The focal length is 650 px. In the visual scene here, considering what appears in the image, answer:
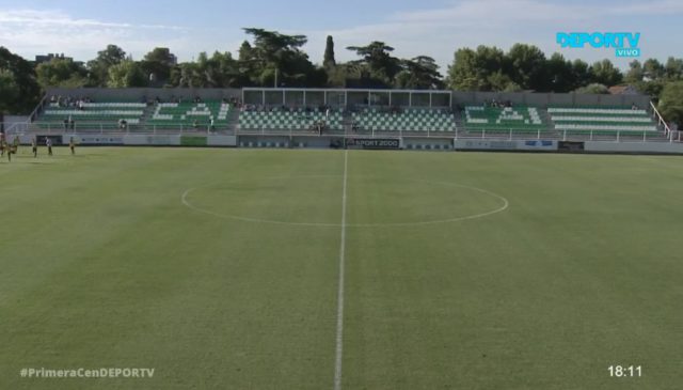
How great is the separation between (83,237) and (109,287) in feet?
15.9

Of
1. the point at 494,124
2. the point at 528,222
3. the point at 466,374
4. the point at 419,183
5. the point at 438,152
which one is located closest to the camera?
the point at 466,374

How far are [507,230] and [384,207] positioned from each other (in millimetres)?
4669

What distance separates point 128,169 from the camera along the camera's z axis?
3322 centimetres

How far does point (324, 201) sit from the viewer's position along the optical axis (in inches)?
906

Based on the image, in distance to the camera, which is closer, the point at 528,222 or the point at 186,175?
the point at 528,222

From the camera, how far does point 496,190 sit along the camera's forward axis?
87.3ft

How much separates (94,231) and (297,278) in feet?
23.5

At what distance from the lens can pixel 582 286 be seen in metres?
12.8

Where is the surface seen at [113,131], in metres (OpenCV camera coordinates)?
(-19.42, -5.37, 55.44)

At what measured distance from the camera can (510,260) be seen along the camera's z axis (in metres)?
14.8

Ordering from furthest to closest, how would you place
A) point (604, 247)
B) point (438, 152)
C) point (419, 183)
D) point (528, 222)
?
point (438, 152) → point (419, 183) → point (528, 222) → point (604, 247)

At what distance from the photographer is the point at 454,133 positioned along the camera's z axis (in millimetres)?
57375

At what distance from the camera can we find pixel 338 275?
13.4 meters

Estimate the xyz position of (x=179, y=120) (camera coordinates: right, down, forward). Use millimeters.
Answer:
(-15141, -6996, 60906)

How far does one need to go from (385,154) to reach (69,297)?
3601 cm

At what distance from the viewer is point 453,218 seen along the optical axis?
19781 millimetres

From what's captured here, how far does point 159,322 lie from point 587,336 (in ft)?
22.3

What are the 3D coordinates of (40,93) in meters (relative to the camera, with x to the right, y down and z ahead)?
(-37.03, -12.45, 79.88)

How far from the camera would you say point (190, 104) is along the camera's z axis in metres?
64.0

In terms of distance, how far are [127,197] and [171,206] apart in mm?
2933

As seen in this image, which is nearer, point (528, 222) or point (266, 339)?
point (266, 339)
